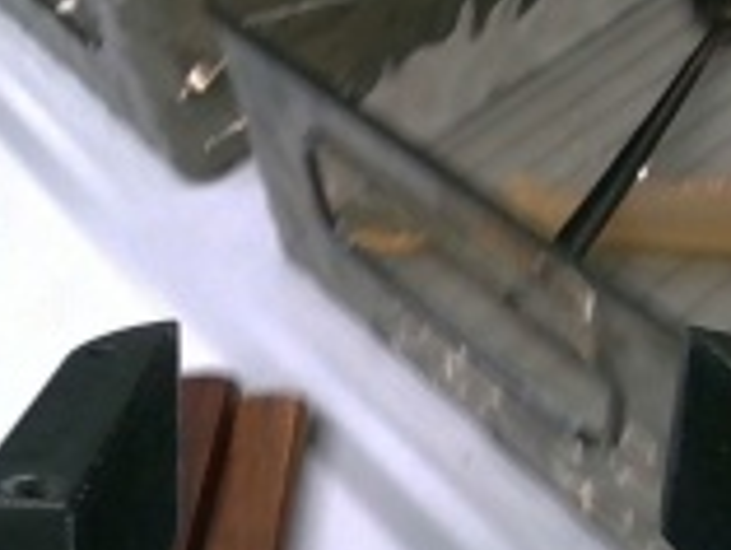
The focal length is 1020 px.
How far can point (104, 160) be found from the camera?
305 mm

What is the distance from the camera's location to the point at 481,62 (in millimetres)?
283

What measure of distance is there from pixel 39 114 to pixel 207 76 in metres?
0.086

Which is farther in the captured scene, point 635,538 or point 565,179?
point 565,179

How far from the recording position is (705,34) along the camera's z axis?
0.985 feet

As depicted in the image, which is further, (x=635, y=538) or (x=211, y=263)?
(x=211, y=263)

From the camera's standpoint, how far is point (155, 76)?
0.874 ft

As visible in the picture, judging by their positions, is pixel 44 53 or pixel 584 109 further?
pixel 44 53

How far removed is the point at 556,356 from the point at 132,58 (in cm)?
14.9

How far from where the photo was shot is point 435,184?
0.169 metres

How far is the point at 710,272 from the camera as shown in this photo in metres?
0.240

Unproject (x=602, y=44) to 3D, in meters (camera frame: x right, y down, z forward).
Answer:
(0.070, -0.068, 0.304)

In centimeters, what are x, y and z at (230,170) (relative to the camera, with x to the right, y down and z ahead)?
(-3.9, -3.0, 29.3)

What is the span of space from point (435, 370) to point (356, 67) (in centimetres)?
8.1

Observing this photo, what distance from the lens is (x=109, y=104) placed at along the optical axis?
309 mm

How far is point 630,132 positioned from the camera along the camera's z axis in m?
0.278

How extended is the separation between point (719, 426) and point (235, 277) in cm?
18.5

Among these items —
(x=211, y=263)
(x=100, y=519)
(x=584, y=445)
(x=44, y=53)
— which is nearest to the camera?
(x=100, y=519)

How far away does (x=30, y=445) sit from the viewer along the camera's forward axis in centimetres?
7.6

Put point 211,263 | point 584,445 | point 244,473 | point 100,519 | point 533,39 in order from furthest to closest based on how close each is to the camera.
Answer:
point 533,39
point 211,263
point 244,473
point 584,445
point 100,519

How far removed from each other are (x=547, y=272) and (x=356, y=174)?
0.174ft

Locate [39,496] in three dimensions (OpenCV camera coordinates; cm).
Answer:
(-2.3, 1.5, 6.8)

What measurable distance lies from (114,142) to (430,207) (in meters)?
0.162
